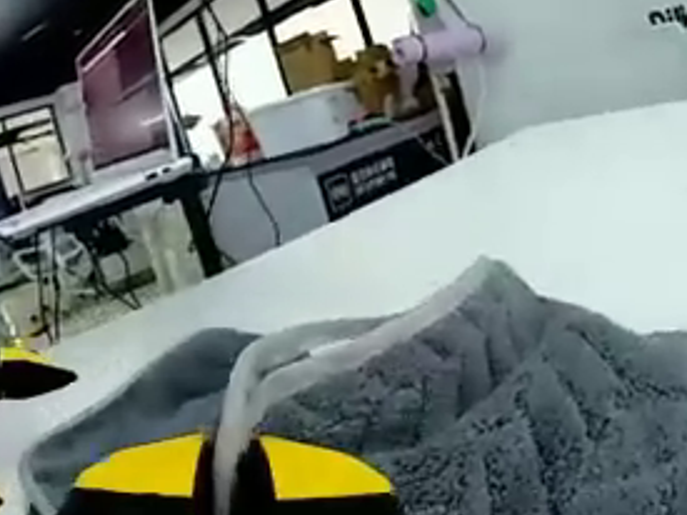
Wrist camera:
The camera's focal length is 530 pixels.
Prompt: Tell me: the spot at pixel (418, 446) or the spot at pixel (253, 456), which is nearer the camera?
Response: The spot at pixel (253, 456)

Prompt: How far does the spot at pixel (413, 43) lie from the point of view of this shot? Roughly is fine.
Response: Approximately 211 centimetres

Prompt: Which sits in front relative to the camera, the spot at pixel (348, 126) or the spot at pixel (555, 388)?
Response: The spot at pixel (555, 388)

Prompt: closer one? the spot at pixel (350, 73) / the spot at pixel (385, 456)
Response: The spot at pixel (385, 456)

